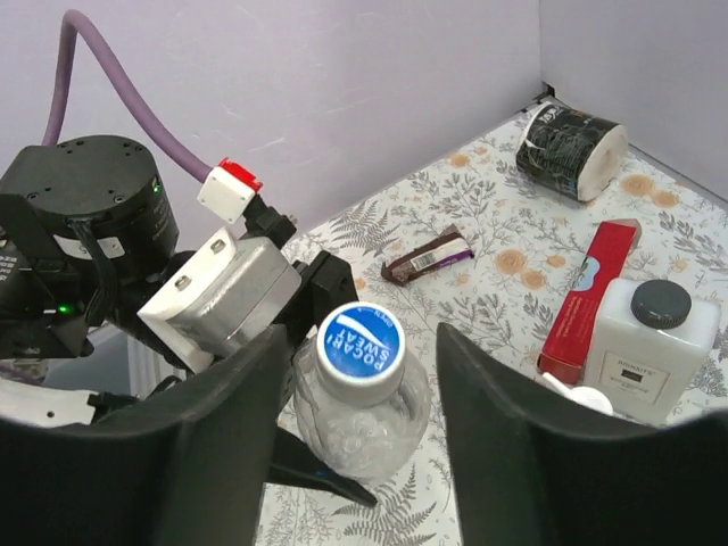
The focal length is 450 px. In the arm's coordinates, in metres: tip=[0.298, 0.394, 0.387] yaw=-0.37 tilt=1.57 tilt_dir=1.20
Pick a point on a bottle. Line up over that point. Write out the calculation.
Bottle: at (362, 389)
Going straight down, the gripper lands at: (360, 335)
Gap right in the image ≈ 0.001 m
Gap up in the image ≈ -0.020 m
Image right, in the arm's axes = (cos(yaw), sin(yaw)) = (cos(-0.37), sin(-0.37)) = (0.932, -0.362)
Image up, in the arm's axes = (-sin(yaw), cos(yaw)) = (0.362, 0.932)
Move = gap right · image right + gap up · image up = 0.001 · (0.932, -0.362) + (-0.020) · (0.362, 0.932) = (-0.006, -0.019) m
New position = tip + move = (0.298, 0.394) + (-0.006, -0.019) = (0.292, 0.375) m
Distance to move = √((-0.006)² + (-0.019)²) = 0.01992 m
Lined up before moving (within 0.02 m)? 0.01992 < 0.02, so yes
